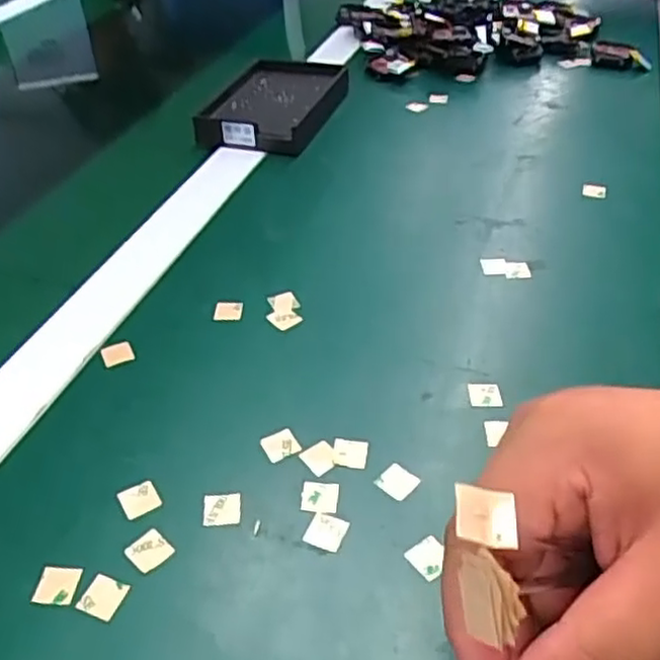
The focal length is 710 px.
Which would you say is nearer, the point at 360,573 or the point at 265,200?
the point at 360,573

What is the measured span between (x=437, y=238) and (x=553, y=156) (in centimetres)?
14.9

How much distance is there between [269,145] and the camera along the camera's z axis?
1.817ft

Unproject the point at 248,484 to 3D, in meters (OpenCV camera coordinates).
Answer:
(-0.036, 0.069, 0.315)

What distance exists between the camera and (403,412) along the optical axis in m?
0.35

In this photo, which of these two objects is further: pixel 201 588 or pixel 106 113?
pixel 106 113

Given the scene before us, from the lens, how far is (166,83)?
50.44 inches

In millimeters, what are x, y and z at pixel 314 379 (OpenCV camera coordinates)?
(-8, 26, 369)

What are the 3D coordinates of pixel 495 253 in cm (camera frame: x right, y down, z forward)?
(10.6, -4.9, 45.1)

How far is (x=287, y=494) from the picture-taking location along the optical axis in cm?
31.1

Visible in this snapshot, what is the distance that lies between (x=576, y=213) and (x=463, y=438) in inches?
9.07

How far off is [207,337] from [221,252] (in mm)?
75

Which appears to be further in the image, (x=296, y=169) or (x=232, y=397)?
(x=296, y=169)

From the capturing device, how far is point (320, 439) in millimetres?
332

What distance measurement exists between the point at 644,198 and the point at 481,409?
0.25 meters

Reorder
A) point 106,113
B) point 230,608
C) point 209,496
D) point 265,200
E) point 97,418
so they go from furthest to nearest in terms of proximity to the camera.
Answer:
1. point 106,113
2. point 265,200
3. point 97,418
4. point 209,496
5. point 230,608

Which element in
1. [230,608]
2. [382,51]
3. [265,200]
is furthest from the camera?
[382,51]

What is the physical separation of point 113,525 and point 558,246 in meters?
0.32

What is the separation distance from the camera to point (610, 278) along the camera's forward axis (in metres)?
0.43

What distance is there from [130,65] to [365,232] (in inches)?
34.93

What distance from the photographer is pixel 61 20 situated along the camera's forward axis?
1.03 metres

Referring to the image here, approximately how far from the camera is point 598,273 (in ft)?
1.44

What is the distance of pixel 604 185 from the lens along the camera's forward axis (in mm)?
512
